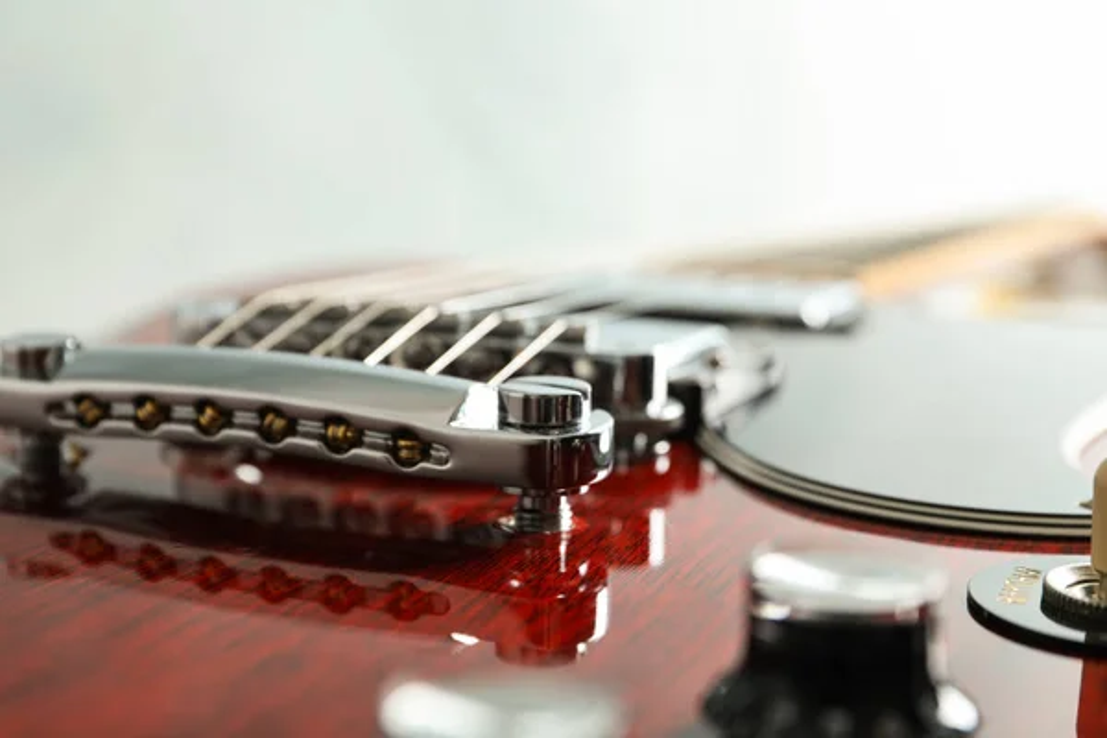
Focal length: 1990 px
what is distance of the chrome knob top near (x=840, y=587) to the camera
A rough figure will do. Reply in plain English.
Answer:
The chrome knob top near (x=840, y=587) sits about 0.21 metres away.
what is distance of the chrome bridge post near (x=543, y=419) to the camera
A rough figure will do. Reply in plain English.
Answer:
The chrome bridge post near (x=543, y=419) sits about 0.27 metres away.
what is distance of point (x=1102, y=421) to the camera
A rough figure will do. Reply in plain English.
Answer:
Point (x=1102, y=421) sits about 0.34 metres away.
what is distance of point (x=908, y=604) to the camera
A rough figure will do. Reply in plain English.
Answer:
Point (x=908, y=604) sits about 0.20 metres away.
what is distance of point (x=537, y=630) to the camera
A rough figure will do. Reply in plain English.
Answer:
Point (x=537, y=630) sits about 0.24 metres away.
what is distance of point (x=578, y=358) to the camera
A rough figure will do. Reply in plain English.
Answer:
Point (x=578, y=358) sits about 0.32 metres away.
